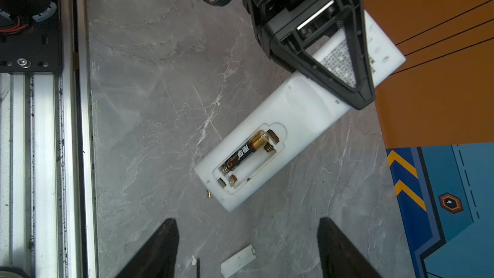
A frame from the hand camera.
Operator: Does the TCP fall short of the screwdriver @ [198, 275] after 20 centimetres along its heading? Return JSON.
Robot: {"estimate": false}
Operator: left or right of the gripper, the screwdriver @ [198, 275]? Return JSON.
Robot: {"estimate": "left"}
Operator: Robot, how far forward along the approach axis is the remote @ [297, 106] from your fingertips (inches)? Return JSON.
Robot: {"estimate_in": 3.1}
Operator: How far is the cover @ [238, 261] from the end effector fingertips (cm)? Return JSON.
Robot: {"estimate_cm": 31.7}
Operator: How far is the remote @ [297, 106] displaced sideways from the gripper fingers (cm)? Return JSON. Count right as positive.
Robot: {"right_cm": 3.8}
